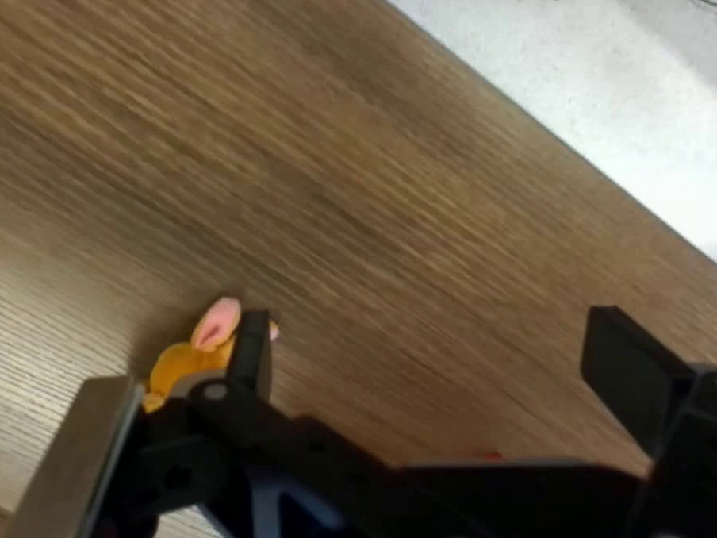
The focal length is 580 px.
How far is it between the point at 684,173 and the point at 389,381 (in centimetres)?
94.2

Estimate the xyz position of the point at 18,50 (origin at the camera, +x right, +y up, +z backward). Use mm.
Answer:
(-144, 93, -241)

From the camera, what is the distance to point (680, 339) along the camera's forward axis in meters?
0.309

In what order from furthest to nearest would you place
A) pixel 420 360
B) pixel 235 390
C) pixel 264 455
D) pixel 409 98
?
pixel 420 360 → pixel 409 98 → pixel 235 390 → pixel 264 455

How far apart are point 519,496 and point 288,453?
0.036m

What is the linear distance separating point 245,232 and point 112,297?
77 millimetres

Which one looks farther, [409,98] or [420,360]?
[420,360]

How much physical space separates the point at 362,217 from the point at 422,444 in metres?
0.139

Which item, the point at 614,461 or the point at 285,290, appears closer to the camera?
the point at 285,290

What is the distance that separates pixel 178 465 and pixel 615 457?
0.993 ft

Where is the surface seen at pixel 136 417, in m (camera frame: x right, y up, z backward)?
(-0.041, -0.027, -0.104)

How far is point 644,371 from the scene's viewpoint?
13.4 cm

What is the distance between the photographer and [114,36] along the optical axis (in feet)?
0.790

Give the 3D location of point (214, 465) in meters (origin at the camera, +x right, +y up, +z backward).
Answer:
(-0.028, -0.039, -0.113)

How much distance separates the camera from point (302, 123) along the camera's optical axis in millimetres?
258

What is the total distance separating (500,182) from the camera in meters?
0.271

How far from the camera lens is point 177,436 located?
0.109 metres

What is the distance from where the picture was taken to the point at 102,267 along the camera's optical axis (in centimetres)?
28.0

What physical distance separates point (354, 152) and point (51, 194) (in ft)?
0.466

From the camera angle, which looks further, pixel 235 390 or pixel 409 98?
pixel 409 98

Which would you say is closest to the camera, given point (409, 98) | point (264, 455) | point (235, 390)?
point (264, 455)

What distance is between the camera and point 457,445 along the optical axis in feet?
1.087

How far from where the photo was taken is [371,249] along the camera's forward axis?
28.3 cm
